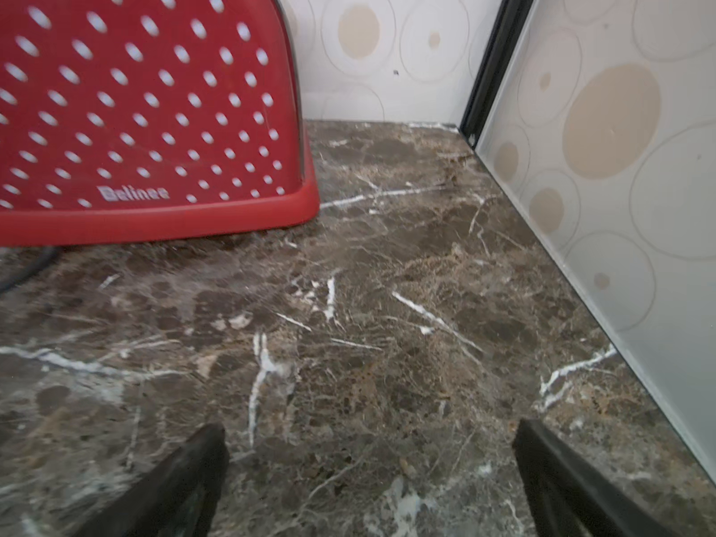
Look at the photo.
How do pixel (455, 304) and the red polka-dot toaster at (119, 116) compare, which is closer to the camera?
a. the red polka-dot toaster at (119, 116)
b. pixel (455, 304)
a
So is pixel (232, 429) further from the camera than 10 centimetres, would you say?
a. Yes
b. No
a
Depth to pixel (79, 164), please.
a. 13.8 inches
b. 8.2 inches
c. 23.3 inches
b
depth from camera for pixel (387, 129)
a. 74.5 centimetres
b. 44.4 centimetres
b
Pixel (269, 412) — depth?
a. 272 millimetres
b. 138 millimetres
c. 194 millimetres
c
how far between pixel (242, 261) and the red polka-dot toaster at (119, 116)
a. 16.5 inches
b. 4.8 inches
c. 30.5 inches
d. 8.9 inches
b
